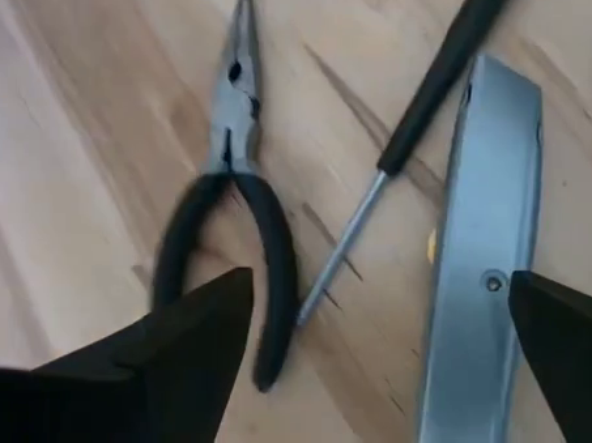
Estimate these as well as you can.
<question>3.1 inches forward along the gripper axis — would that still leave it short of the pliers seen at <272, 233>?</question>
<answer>no</answer>
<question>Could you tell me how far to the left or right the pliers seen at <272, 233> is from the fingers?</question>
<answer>left 3.7 centimetres</answer>
